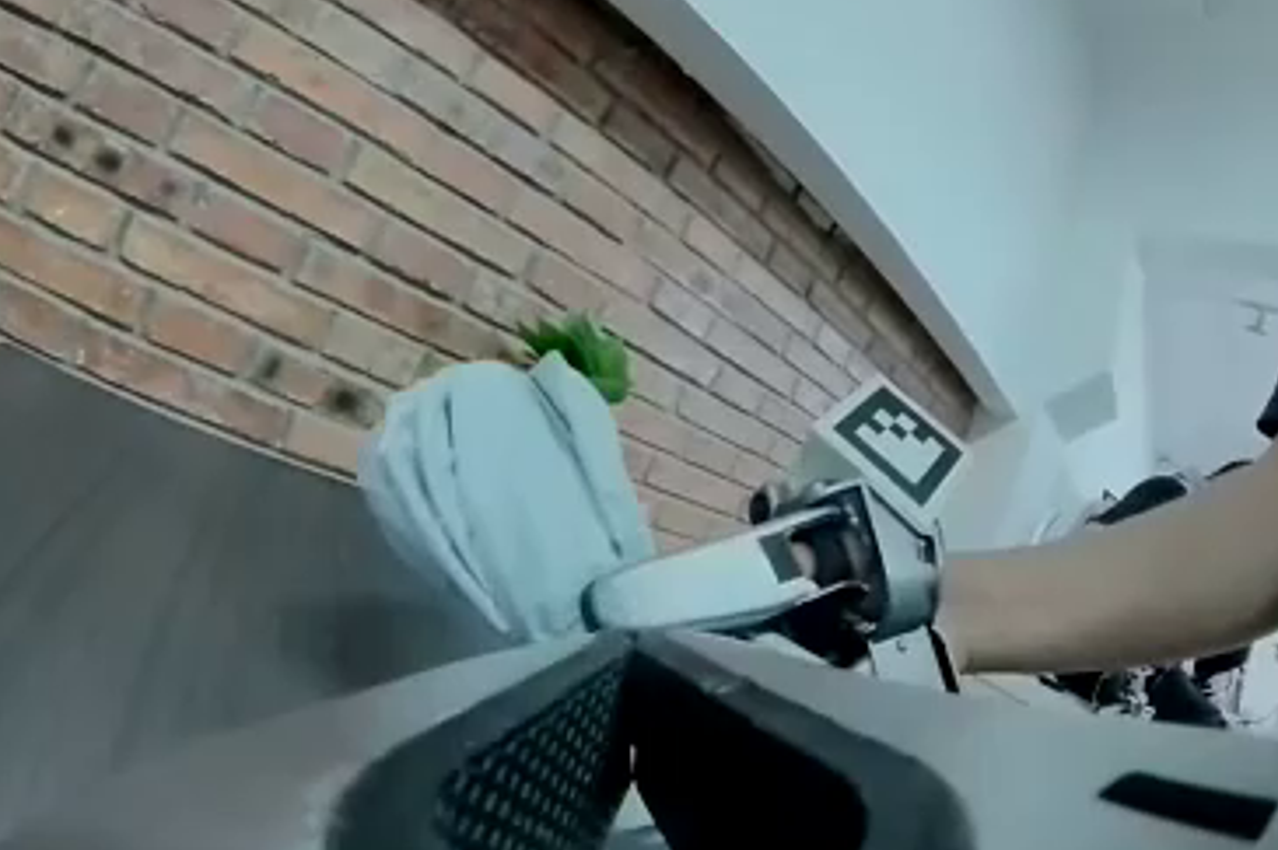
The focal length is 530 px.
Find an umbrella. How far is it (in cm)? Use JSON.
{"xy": [498, 494], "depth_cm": 18.1}
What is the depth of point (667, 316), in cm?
79.3
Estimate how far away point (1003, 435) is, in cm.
137.6
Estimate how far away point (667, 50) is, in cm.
65.0
